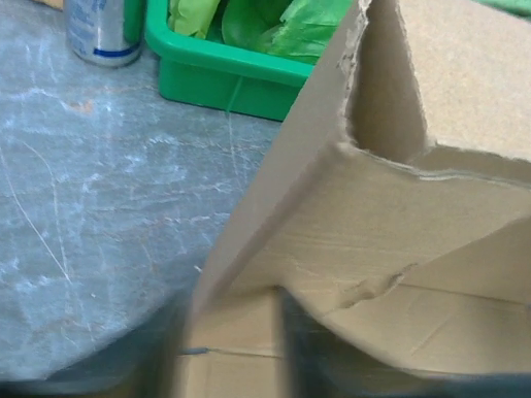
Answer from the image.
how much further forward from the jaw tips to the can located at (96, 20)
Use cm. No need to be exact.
~19 cm
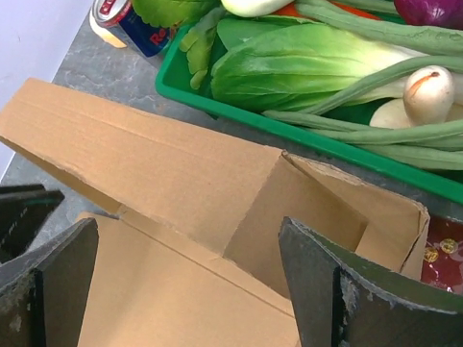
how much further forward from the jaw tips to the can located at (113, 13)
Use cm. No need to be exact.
~27 cm
